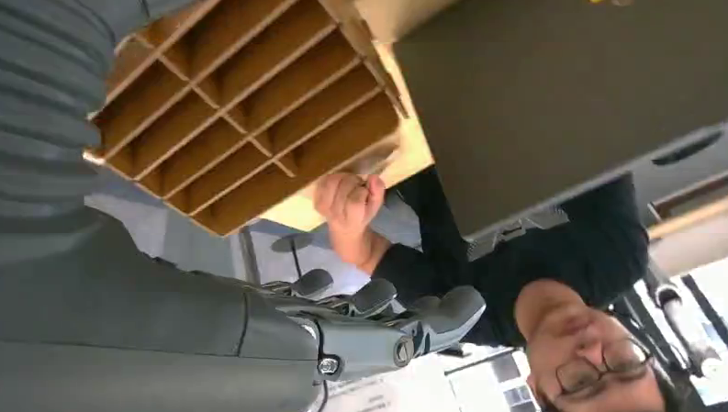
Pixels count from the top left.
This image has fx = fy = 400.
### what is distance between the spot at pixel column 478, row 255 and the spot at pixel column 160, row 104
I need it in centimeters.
It comes to 67.8 cm.

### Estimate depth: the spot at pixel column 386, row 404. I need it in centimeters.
517.8 cm from the camera.

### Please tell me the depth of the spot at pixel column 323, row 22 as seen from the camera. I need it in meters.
Somewhere near 0.245 m.

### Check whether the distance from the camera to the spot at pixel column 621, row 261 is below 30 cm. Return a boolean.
false

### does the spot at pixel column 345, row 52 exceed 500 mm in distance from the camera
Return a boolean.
false

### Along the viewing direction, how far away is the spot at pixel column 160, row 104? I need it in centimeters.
I'd estimate 27.1 cm.

